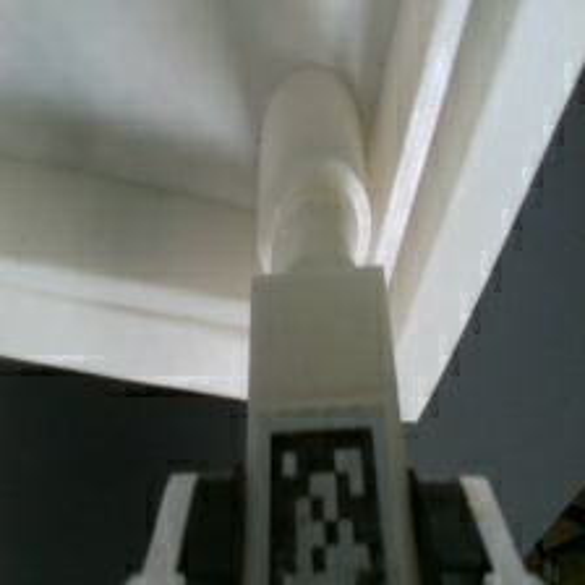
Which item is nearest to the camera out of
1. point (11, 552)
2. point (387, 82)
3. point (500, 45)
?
point (500, 45)

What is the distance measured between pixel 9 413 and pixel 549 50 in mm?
230

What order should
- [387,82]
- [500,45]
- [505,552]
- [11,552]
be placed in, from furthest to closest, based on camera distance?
[11,552] → [387,82] → [500,45] → [505,552]

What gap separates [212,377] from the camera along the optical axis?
14.5 centimetres

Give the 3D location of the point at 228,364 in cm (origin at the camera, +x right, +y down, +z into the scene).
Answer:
(-2.4, 1.5, 14.2)

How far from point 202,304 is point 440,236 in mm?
73

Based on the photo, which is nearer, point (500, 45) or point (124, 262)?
point (500, 45)

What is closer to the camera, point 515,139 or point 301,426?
point 301,426

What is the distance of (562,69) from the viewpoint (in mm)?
99

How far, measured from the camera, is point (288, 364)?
0.080 m

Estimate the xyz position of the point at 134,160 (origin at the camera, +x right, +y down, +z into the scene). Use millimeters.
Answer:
(-53, -24, 136)

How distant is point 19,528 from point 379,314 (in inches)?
10.10

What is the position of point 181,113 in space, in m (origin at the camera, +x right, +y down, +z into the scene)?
(-0.036, -0.031, 0.130)

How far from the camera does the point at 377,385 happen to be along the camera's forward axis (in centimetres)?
7.8

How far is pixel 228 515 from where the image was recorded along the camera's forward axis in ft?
0.244

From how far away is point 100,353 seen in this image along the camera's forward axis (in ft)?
0.453

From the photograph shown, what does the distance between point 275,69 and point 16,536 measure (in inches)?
9.43

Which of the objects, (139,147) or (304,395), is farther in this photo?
(139,147)

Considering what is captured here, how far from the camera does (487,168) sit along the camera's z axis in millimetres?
111

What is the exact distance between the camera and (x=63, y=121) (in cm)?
13.0

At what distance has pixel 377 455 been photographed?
0.075 metres

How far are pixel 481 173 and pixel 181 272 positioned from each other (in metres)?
0.089

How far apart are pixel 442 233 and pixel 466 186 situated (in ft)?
0.034
